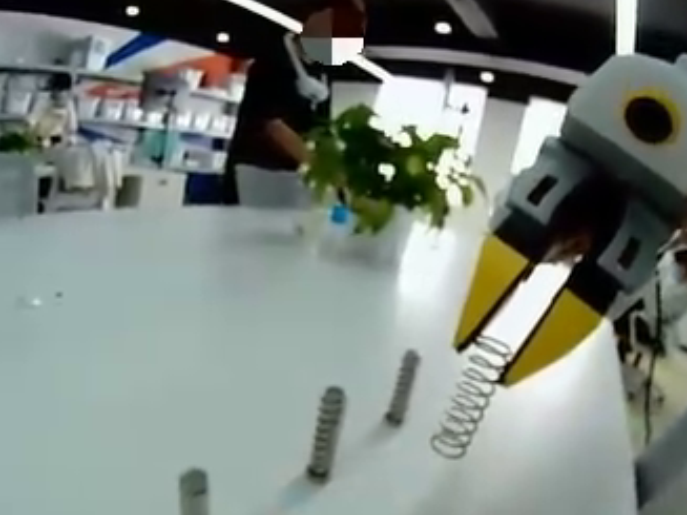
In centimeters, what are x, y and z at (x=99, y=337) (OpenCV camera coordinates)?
(-22.5, 6.3, 36.0)

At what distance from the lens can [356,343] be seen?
1.525 ft

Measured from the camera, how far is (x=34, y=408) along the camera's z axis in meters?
0.236

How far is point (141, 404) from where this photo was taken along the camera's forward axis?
0.275 metres

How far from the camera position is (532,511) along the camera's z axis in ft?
0.756

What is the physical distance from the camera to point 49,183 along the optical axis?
88.82 inches

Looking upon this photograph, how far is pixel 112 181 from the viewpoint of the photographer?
98.76 inches

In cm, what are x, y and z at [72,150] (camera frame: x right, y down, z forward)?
(-161.6, -72.1, 227.7)

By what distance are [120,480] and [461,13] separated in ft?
15.390

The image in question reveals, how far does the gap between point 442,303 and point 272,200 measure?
952 mm

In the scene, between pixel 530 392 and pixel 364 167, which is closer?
pixel 530 392

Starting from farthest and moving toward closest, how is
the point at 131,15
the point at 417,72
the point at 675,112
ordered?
the point at 417,72 → the point at 131,15 → the point at 675,112

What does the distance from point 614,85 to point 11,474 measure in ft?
1.196

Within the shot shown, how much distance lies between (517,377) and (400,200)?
2.529 feet

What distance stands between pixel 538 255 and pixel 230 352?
11.61 inches

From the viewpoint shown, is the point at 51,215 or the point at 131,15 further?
the point at 131,15

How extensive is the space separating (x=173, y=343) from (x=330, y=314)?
0.220m

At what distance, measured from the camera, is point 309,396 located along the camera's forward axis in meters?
0.334

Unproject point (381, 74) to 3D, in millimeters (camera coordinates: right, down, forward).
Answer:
(470, -2532, 5737)

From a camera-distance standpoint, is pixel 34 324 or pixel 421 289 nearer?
pixel 34 324

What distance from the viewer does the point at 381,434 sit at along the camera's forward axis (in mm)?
298

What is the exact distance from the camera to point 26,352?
30.4 centimetres

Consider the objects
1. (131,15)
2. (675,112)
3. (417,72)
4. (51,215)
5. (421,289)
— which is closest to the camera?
(675,112)
